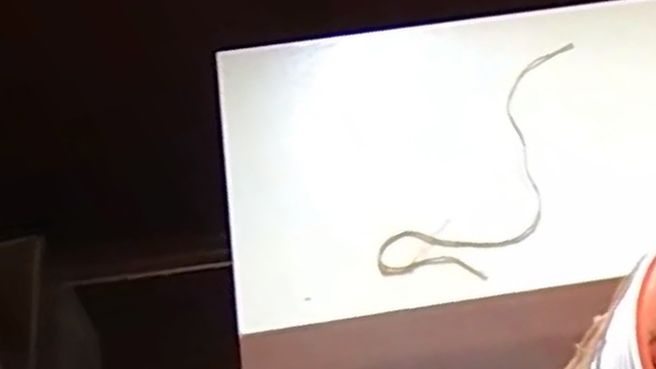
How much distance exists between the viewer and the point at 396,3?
3.550ft

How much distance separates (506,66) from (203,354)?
0.749 metres

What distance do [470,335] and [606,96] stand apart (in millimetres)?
298

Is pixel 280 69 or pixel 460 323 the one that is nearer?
pixel 460 323

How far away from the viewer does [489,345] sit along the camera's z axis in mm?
547

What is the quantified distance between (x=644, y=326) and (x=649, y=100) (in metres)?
0.433

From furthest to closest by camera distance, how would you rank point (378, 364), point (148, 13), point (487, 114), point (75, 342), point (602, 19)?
point (75, 342) → point (148, 13) → point (602, 19) → point (487, 114) → point (378, 364)

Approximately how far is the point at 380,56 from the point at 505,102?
11.8 centimetres

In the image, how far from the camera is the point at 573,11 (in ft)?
2.452

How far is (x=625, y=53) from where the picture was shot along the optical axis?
2.424ft

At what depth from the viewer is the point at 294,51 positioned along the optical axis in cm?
71.8

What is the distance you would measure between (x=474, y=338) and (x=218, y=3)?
628mm

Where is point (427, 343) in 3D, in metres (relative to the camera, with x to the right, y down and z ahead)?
(0.070, 0.112, 0.556)

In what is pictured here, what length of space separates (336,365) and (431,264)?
106 mm

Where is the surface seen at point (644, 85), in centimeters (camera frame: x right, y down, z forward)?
(30.1, -9.4, 73.4)

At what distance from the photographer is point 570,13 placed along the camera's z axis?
746 mm

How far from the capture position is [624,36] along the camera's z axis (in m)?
0.744

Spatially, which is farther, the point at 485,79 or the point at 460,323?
the point at 485,79

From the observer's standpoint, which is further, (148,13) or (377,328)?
(148,13)

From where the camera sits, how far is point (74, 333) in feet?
3.966

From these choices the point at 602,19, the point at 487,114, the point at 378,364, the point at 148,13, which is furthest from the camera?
the point at 148,13

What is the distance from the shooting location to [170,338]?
1.246m

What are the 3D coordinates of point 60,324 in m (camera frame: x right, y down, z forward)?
(-0.402, 0.210, 1.196)
